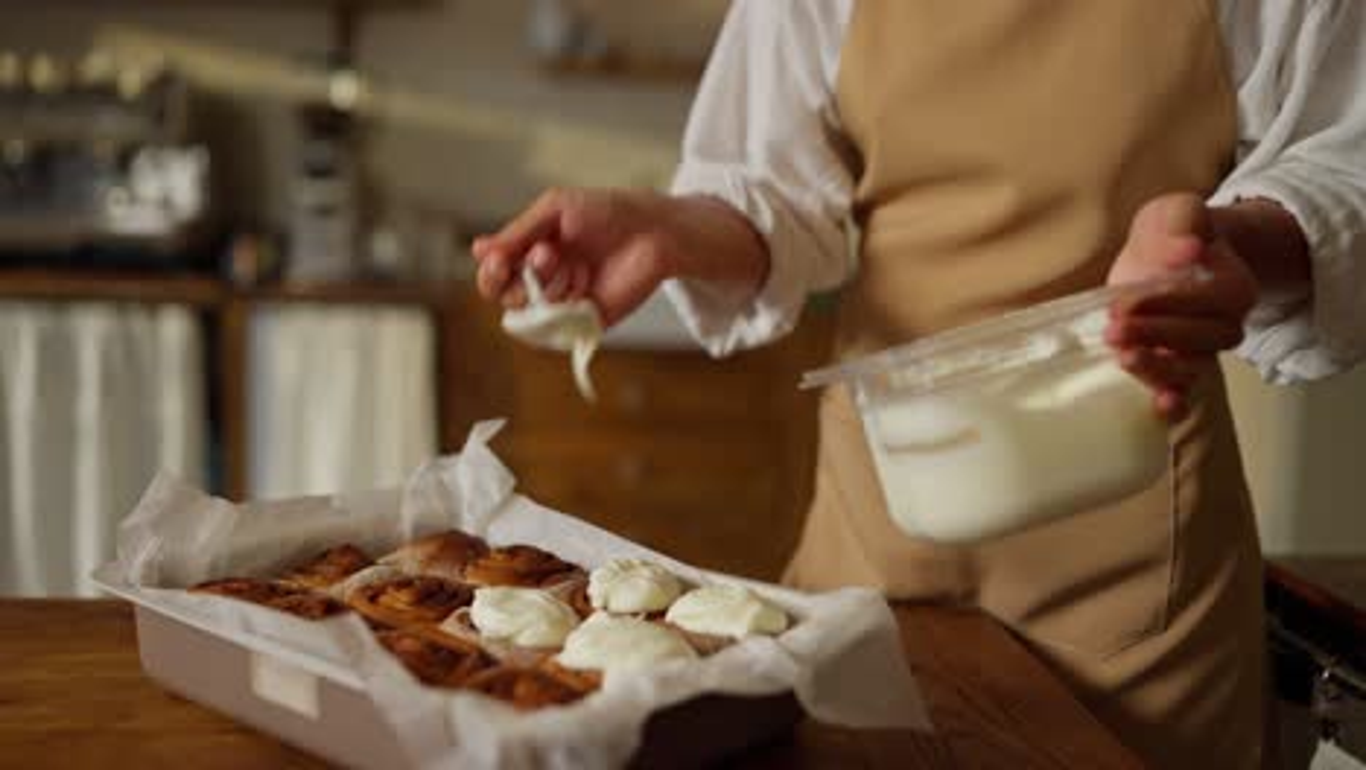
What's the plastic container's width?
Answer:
0.17 m.
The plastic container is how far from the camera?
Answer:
1.26 m.
